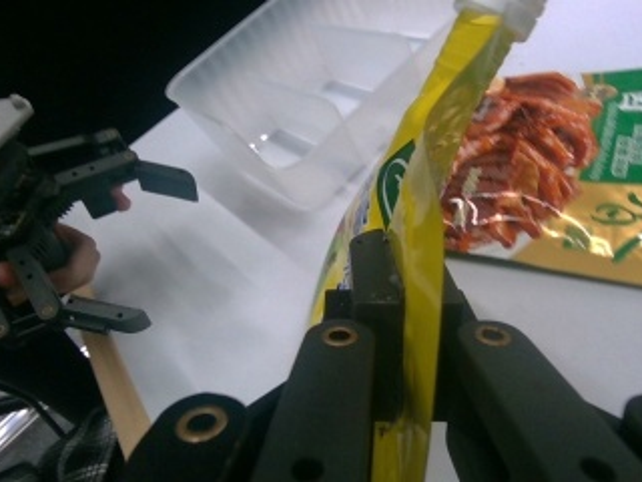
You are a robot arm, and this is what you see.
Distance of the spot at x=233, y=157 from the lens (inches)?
roughly 14.8 in
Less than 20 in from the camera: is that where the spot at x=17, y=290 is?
yes
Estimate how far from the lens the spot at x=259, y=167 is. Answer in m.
roughly 0.324 m
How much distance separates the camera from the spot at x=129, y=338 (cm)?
roughly 33.5 cm
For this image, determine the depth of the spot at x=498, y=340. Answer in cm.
roughly 7.0 cm
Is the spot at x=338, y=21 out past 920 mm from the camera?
no
